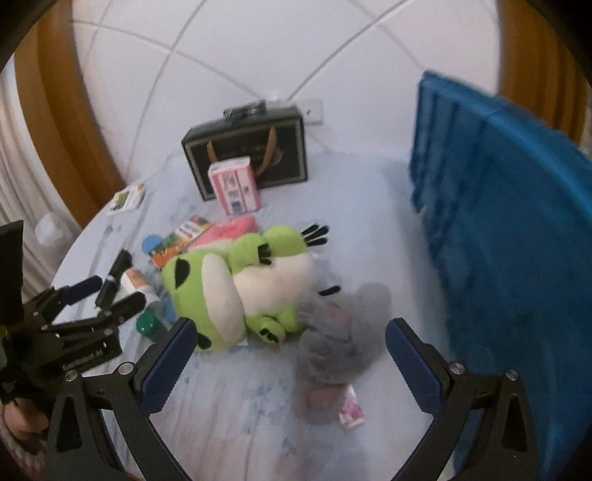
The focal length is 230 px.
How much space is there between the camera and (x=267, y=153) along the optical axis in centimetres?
45.8

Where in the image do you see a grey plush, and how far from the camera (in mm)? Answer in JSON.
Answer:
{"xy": [340, 333], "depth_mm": 224}

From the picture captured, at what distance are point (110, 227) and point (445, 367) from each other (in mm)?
807

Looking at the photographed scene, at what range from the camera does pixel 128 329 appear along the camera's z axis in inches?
12.97

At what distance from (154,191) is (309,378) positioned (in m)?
0.712

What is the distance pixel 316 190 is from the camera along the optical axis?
1.713 feet

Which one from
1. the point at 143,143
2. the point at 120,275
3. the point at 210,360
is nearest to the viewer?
the point at 210,360

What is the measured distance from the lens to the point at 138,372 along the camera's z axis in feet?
0.203

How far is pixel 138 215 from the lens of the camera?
22.21 inches

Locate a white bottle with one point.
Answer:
(137,289)

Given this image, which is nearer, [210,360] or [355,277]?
[210,360]

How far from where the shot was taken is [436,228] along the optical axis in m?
0.263

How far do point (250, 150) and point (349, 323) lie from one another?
0.404m

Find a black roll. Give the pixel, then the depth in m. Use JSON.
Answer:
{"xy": [115, 278], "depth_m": 0.388}

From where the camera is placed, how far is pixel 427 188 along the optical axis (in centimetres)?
28.5

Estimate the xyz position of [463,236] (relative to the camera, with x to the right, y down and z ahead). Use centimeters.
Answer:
(17.8, -1.6, 18.7)

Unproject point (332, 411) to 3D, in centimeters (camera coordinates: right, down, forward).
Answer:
(4.8, 18.7, 21.7)

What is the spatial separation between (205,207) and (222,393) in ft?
1.393

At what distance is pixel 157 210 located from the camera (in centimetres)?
56.3

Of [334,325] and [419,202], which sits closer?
[334,325]

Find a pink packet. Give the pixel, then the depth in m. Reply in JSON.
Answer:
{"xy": [352, 407], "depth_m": 0.222}
